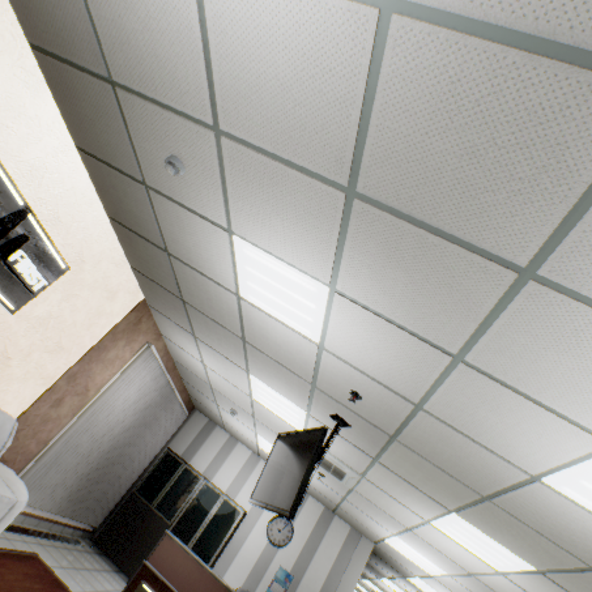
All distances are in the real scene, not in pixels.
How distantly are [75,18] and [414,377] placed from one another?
11.8 ft

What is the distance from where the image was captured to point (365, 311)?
10.5 ft

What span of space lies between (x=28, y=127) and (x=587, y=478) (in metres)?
5.25

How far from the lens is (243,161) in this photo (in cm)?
271

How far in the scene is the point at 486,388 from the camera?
9.91ft

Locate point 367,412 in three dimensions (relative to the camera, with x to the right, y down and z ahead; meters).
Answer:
(0.75, 1.19, 4.54)

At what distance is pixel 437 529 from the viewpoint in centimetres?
607

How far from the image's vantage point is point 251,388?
6.50 metres

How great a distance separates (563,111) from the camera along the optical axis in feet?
4.88

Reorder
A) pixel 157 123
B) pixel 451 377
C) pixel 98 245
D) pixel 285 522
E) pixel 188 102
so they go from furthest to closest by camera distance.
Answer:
pixel 285 522 > pixel 98 245 > pixel 451 377 > pixel 157 123 > pixel 188 102

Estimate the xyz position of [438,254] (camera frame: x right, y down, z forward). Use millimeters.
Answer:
(796, -245, 2346)

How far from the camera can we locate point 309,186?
2.53 metres

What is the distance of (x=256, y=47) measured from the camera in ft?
6.57

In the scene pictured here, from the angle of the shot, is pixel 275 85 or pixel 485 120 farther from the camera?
pixel 275 85

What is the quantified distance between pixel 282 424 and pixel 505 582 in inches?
140

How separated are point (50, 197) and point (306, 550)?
28.2ft

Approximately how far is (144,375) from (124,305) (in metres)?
1.81

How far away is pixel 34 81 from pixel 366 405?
4314 millimetres

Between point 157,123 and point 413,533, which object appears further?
point 413,533

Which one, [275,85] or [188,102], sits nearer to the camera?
[275,85]

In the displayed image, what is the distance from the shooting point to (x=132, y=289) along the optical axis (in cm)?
607

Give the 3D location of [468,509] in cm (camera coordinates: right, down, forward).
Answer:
(188, 229, 485)

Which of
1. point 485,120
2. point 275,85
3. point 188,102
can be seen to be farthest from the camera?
point 188,102
